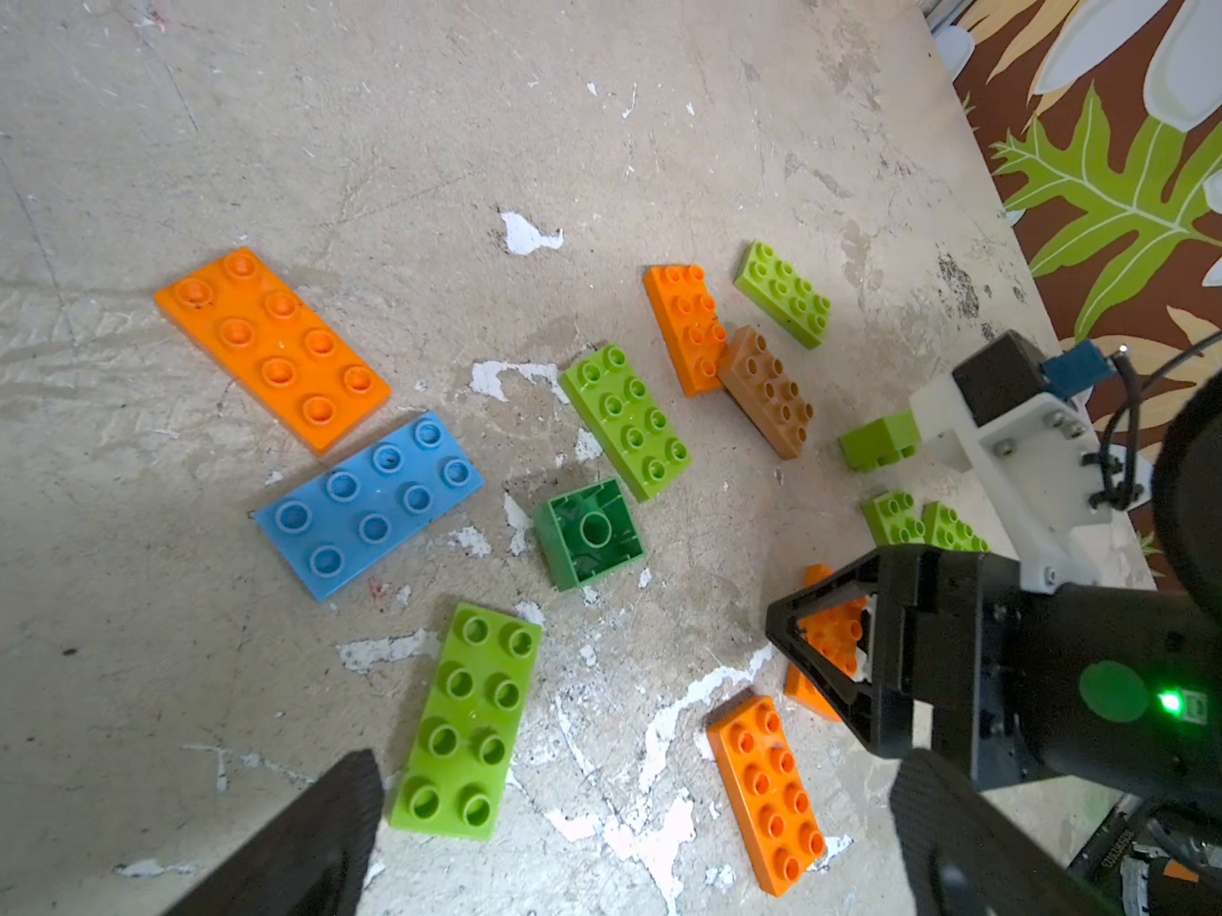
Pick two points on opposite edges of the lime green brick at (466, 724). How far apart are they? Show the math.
Real size ≈ 3.1 cm
Endpoints: (422, 713), (515, 737)
Apparent size = √((515 - 422)² + (737 - 713)²) = 96 px
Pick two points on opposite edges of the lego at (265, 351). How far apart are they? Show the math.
Real size ≈ 3.2 cm
Endpoints: (237, 381), (309, 307)
Apparent size = √((309 - 237)² + (381 - 307)²) = 103 px
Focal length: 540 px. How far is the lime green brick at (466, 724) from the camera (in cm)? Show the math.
Distance = focal length · real size / apparent size = 540 · 3.1 / 96 = 17.4 cm
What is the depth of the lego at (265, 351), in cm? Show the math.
Distance = focal length · real size / apparent size = 540 · 3.2 / 103 = 16.8 cm
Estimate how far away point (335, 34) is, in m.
0.23
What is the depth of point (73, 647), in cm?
14.3
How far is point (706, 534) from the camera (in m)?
0.26
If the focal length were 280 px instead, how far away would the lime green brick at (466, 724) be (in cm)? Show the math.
Distance = focal length · real size / apparent size = 280 · 3.1 / 96 = 9.0 cm
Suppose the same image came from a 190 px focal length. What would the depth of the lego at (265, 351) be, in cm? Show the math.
Distance = focal length · real size / apparent size = 190 · 3.2 / 103 = 5.9 cm
